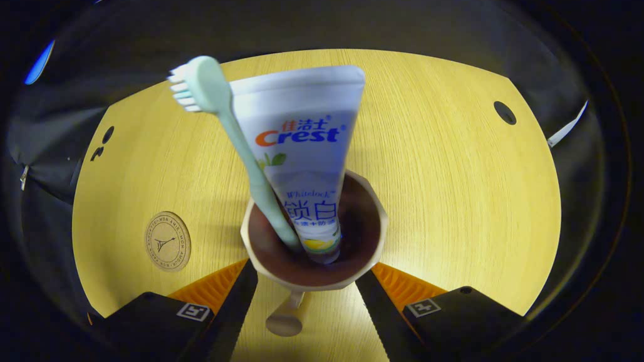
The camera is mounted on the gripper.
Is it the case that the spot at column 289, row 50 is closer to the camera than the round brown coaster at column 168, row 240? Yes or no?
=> No.
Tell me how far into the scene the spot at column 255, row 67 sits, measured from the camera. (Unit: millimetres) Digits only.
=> 293
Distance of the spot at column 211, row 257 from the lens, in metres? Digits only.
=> 0.194
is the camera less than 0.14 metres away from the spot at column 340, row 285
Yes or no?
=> Yes.
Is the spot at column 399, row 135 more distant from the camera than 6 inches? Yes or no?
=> Yes.
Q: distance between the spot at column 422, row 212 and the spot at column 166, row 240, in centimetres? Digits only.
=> 31.9
